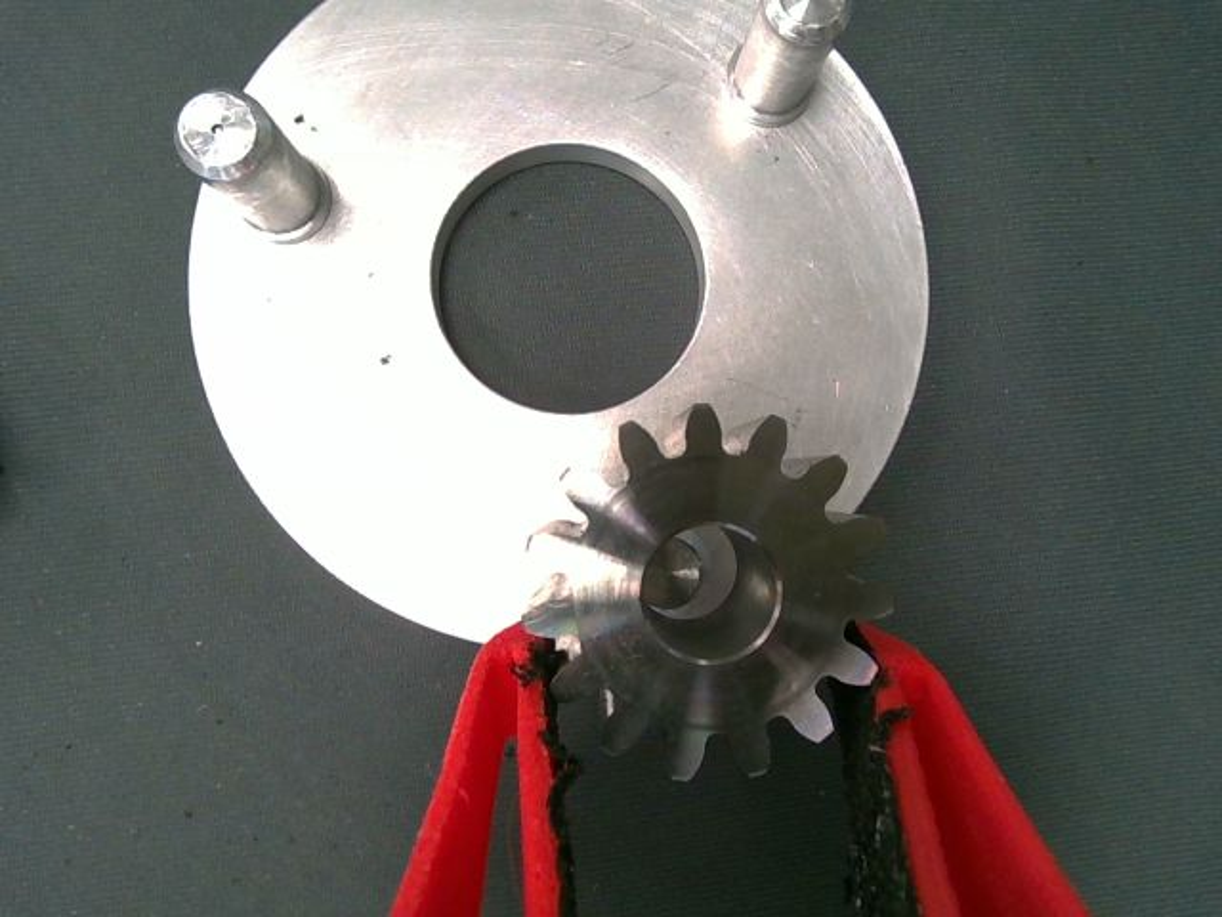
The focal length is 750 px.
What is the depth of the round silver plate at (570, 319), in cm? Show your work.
Actual size ≈ 13.3 cm
Edges: (191, 319), (925, 319)
Size in pixels = 925 − 191 = 734 px
Distance = focal length × actual size / size in pixels = 750 × 13.3 / 734 = 13.6 cm
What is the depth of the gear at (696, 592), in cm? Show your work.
Actual size ≈ 3.9 cm
Edges: (549, 581), (890, 607)
Size in pixels = √((890 − 549)² + (607 − 581)²) = 342 px
Distance = focal length × actual size / size in pixels = 750 × 3.9 / 342 = 8.6 cm
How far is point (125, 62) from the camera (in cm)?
13.7
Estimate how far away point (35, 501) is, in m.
0.13
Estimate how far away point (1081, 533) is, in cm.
15.1
